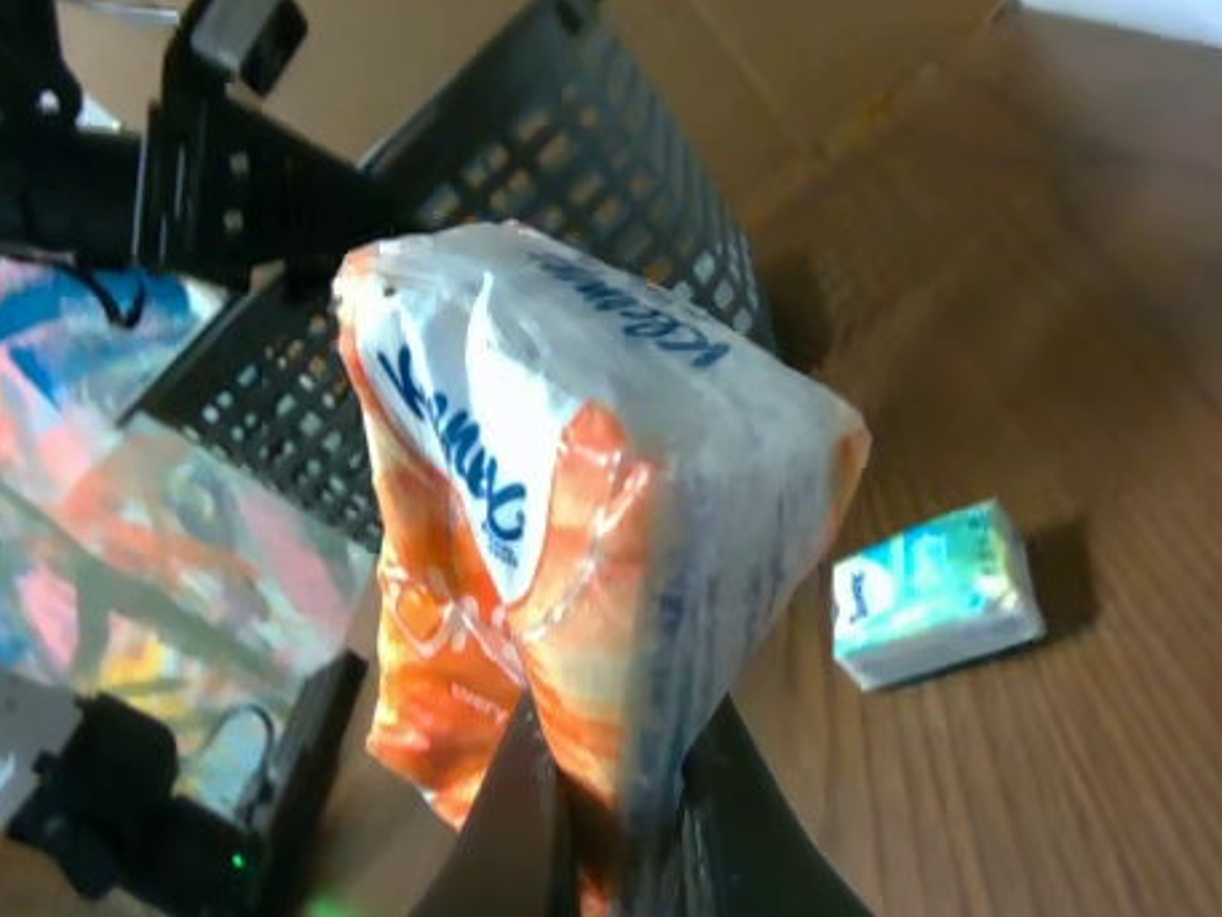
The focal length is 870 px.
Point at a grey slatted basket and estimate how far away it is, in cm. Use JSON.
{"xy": [546, 145], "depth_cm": 48.3}
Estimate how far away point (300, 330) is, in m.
0.548
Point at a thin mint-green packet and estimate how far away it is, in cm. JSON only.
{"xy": [934, 610], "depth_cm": 31.7}
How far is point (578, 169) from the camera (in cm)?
49.8
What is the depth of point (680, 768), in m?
0.074
